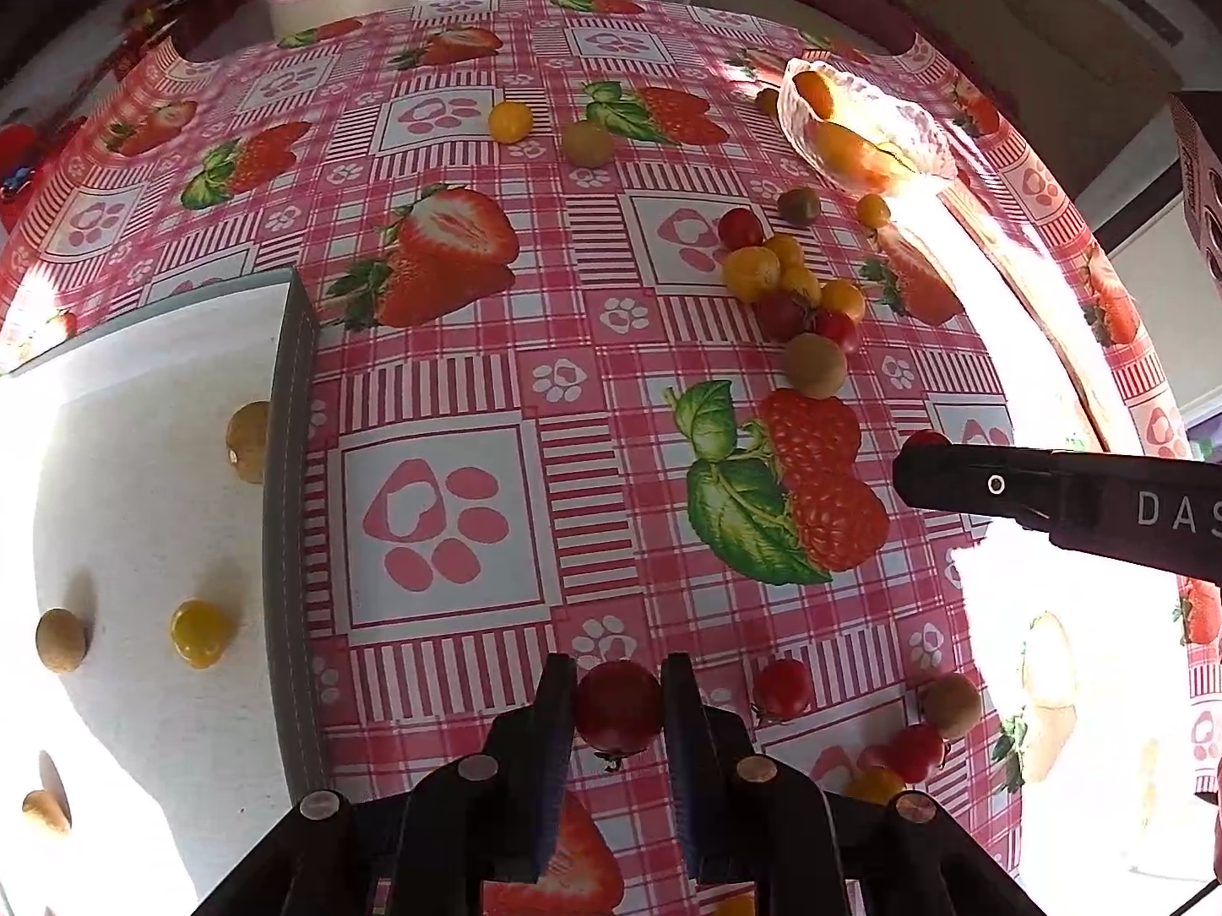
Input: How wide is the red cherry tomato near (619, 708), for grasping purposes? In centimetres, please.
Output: 2.1 cm
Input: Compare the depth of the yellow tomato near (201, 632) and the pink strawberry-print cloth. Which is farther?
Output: the pink strawberry-print cloth
